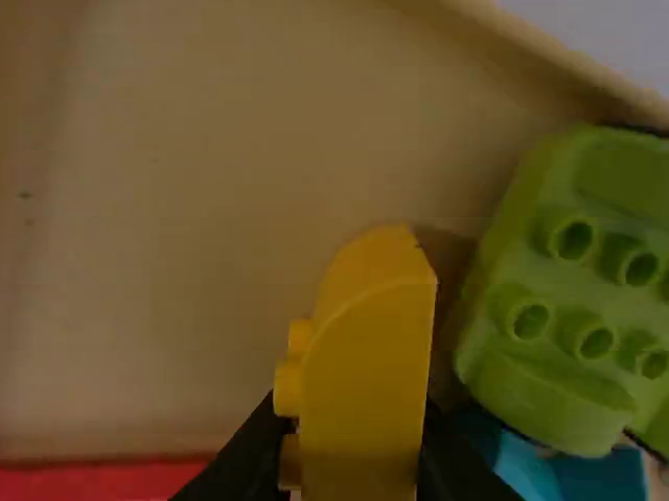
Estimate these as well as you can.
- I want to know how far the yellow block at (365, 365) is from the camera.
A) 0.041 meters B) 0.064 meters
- B
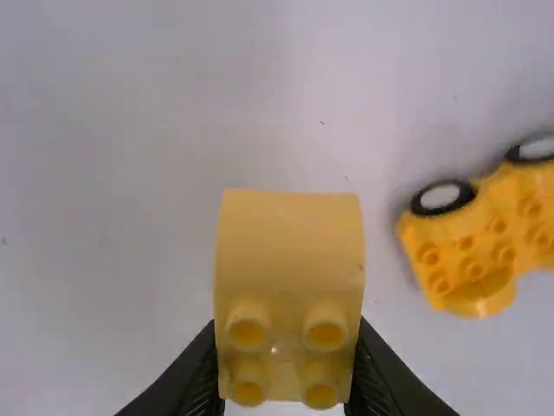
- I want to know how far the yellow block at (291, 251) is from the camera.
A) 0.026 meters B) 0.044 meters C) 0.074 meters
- C
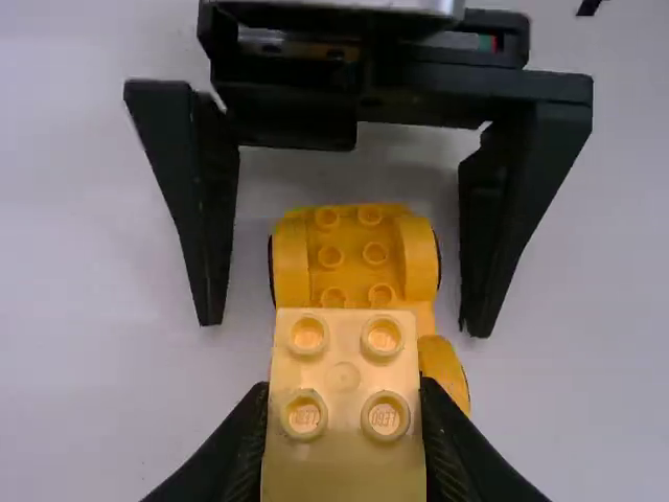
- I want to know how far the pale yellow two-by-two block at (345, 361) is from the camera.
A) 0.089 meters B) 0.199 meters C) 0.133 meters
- A
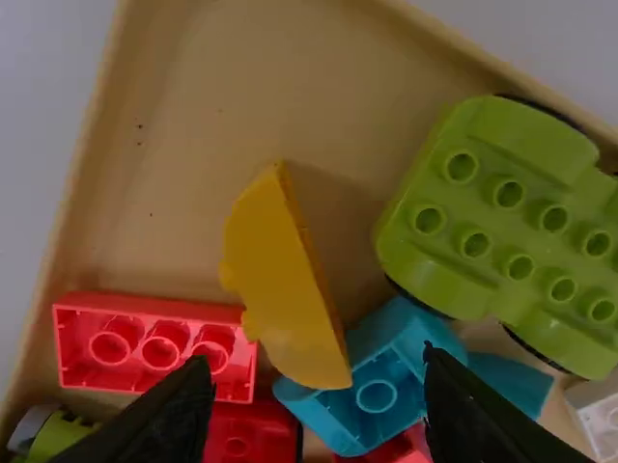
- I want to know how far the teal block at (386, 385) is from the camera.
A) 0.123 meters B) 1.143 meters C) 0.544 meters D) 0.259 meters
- A
